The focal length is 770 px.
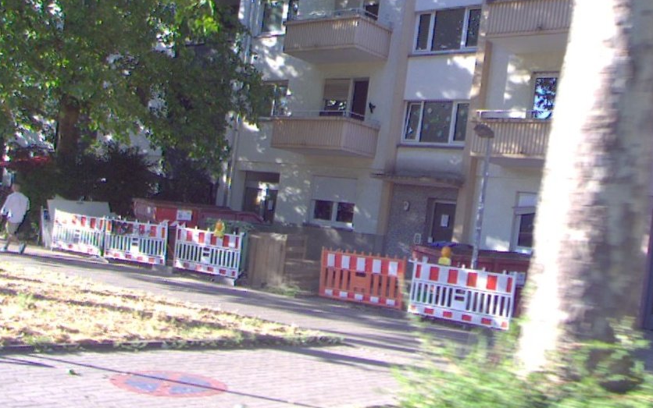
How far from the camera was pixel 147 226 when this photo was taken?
1915 cm

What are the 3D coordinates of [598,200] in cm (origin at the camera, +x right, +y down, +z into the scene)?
(129, -2, 356)

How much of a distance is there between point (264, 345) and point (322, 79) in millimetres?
15662

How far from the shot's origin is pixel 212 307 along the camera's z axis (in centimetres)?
1281

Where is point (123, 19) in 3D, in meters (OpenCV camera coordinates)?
(-4.74, -4.18, 18.91)

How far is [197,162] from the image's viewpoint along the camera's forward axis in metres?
22.9

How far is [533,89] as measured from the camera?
19.0 metres

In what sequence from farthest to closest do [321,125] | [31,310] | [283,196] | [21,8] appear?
[283,196] → [321,125] → [21,8] → [31,310]

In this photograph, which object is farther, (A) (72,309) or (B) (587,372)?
(A) (72,309)

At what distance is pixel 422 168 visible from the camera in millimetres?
20830

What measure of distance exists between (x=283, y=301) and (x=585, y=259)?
12.2m

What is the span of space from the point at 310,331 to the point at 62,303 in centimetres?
323

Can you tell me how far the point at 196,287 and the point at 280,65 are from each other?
11.0 m

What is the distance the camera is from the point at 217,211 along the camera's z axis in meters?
22.7

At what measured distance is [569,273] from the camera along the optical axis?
3.57 metres

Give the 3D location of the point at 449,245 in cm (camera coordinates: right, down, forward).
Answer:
(289, 93, 1778)

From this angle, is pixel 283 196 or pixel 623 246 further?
pixel 283 196

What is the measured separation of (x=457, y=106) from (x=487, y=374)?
12.0 m

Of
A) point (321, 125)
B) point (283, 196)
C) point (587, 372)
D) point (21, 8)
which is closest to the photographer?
point (587, 372)

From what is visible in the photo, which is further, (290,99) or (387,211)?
(290,99)

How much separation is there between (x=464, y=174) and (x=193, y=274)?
7164mm

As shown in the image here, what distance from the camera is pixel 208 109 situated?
20.2 m

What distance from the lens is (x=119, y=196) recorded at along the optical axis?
947 inches
